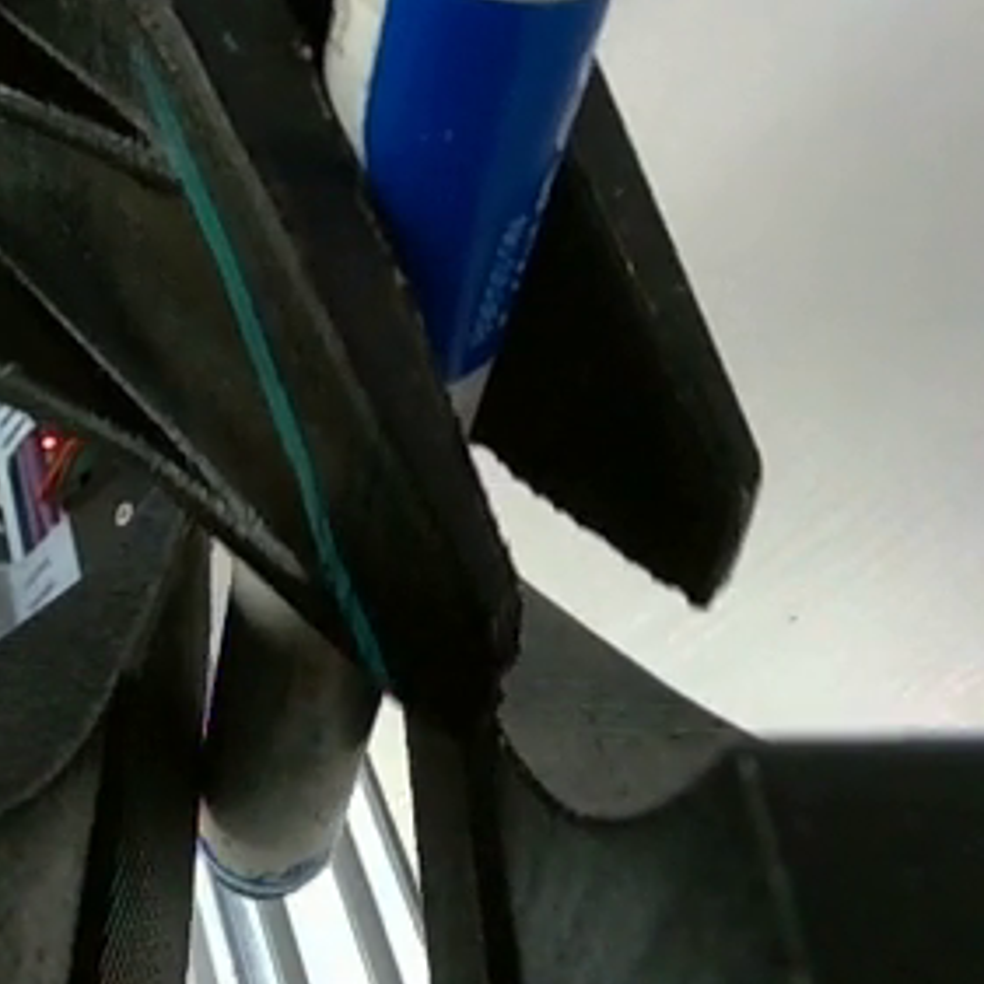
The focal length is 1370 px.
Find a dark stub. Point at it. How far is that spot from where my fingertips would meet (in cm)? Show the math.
Where the fingertips would meet: at (304, 499), depth ≈ 14.9 cm
Dark stub: at (278, 744), depth ≈ 10.5 cm
Forward = object depth - fingertip depth = 10.5 - 14.9 = -4.4 cm
Right of the fingertips ≈ -0.1 cm
Down from the fingertips ≈ 1.3 cm
Straight-line distance = √(forward² + right² + down²) = √((-4.4)² + (-0.1)² + 1.3²) = 4.6 cm
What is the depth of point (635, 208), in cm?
8.5
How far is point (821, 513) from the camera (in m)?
0.30
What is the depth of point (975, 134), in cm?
30.1
